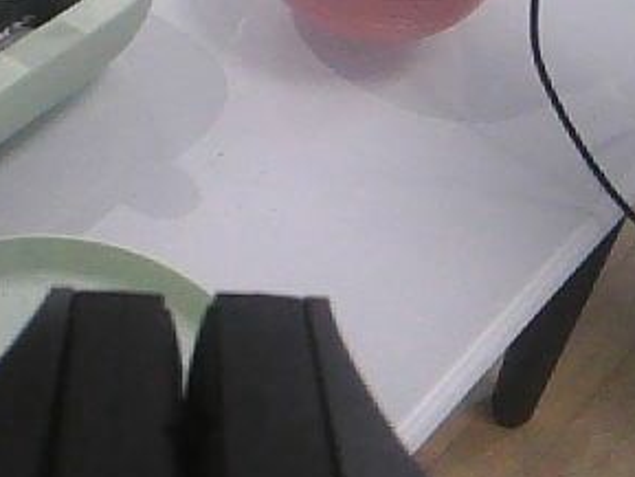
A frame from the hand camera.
Please tell me the depth of point [611, 137] as seen from the camera.
Answer:
53.3 centimetres
what depth is point [605, 449] at
Answer:
139.4 centimetres
Pick the farther one: point [609, 225] or point [304, 392].
Answer:
point [609, 225]
What's the depth to point [609, 5]?
Answer:
59.7 centimetres
In this picture, how far from the camera is point [552, 31]?
Answer:
57.6 centimetres
Say the depth of point [293, 119].
Answer:
50.9 centimetres
Could you work out the distance between point [605, 449] and point [552, 31]?
Answer:
92.0 centimetres
How far is it from point [609, 225] over to point [611, 137]?
Answer:
5.5 centimetres
